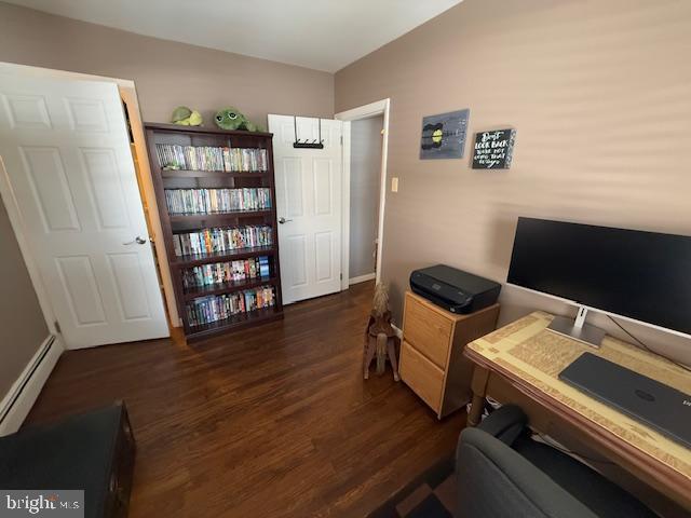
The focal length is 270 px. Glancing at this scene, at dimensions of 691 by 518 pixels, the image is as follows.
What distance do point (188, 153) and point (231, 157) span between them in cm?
33

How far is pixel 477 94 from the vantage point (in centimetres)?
163

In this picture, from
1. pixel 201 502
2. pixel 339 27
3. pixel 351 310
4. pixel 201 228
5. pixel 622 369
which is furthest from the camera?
pixel 351 310

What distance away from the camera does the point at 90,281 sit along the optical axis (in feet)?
7.24

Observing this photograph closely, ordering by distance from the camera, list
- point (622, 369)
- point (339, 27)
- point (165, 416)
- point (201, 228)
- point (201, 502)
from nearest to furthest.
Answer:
point (622, 369), point (201, 502), point (165, 416), point (339, 27), point (201, 228)

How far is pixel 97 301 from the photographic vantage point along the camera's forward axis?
2264 millimetres

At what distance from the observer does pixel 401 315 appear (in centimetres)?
255

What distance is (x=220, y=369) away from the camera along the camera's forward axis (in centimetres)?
210

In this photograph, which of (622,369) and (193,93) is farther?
(193,93)

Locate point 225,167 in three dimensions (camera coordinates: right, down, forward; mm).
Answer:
(-1069, -810, 2393)

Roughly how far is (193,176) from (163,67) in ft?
2.98

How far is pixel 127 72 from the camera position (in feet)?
6.92

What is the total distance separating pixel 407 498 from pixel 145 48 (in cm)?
349

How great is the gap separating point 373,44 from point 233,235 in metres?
2.07

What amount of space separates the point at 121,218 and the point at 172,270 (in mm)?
553

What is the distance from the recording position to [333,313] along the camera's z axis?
2.96 m

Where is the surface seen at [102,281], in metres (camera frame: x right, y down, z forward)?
(-2.02, 0.18, 2.23)

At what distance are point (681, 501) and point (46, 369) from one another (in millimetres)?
3689

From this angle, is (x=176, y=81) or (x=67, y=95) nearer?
(x=67, y=95)

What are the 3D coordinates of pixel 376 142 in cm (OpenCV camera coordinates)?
(39, -147, 341)

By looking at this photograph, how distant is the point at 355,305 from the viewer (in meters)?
3.14

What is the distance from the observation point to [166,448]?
1.50 meters
